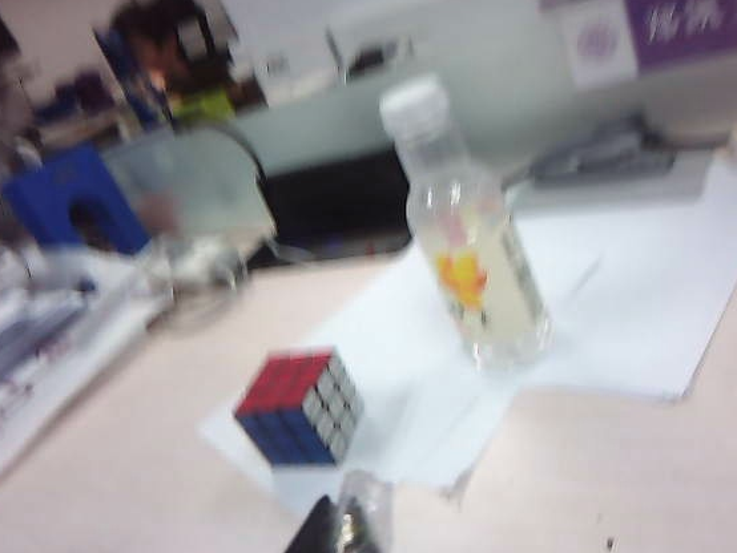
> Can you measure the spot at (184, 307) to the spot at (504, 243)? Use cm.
49.1 cm
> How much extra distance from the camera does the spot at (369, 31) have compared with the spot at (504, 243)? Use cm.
46.4 cm
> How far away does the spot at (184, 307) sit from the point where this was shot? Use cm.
75.2 cm
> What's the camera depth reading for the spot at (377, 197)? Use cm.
73.9 cm
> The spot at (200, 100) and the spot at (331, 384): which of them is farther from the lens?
the spot at (200, 100)
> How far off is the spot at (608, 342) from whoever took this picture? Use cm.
40.3 cm
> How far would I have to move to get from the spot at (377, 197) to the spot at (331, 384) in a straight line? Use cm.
36.8 cm
